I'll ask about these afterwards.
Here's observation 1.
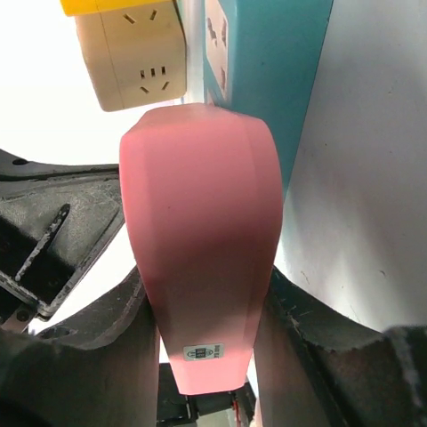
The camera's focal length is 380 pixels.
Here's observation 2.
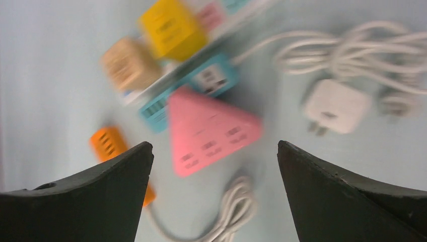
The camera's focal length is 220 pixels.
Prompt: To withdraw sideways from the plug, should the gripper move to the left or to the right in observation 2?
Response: left

